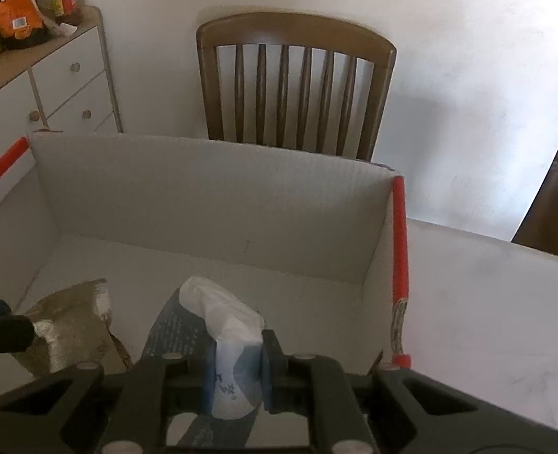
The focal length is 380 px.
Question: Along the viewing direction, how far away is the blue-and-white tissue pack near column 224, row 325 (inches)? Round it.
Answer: 5 in.

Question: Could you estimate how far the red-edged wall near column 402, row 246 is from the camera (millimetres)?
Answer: 191 mm.

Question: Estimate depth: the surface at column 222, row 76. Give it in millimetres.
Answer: 918 mm.

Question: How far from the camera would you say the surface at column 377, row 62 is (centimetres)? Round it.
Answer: 79 cm.

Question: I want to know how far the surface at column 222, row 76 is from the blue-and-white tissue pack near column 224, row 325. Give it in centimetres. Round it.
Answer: 90 cm.

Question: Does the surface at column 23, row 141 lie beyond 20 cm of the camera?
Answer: Yes.

